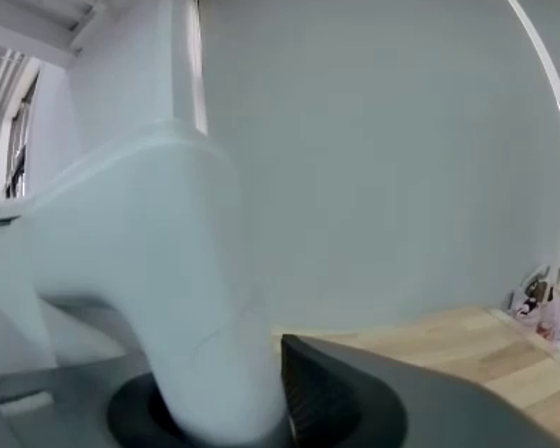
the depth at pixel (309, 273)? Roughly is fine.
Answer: 0.79 m
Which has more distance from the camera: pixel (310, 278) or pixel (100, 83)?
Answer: pixel (100, 83)
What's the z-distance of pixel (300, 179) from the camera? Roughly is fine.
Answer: 0.79 m
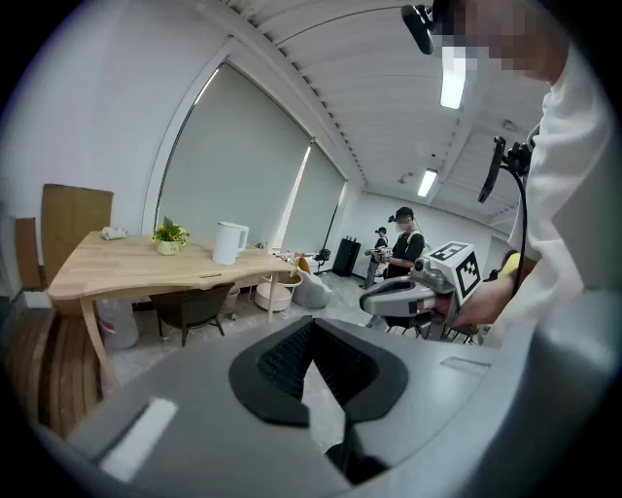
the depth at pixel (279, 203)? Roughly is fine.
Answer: 2.10 m
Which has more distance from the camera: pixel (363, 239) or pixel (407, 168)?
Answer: pixel (363, 239)
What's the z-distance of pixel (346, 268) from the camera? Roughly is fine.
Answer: 3.94 m
